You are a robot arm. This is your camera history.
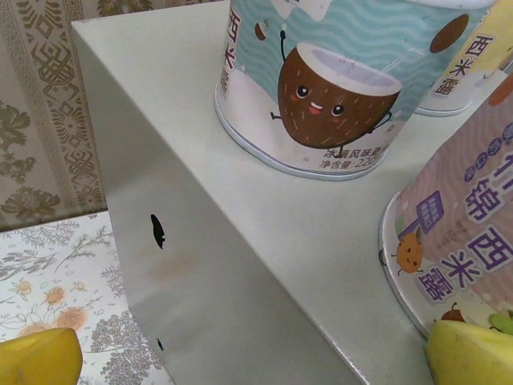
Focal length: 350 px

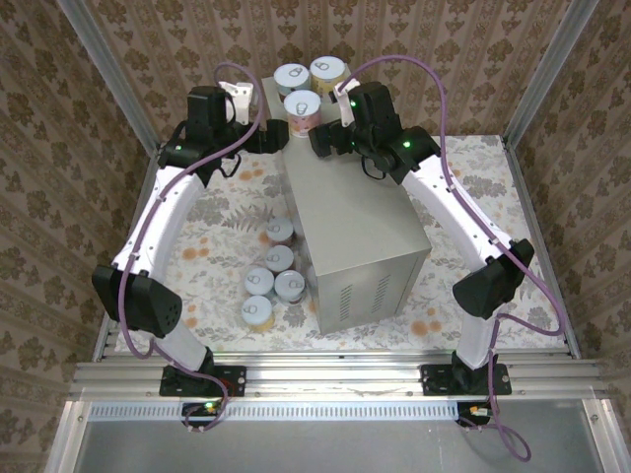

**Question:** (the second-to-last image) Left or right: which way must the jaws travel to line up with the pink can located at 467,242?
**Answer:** right

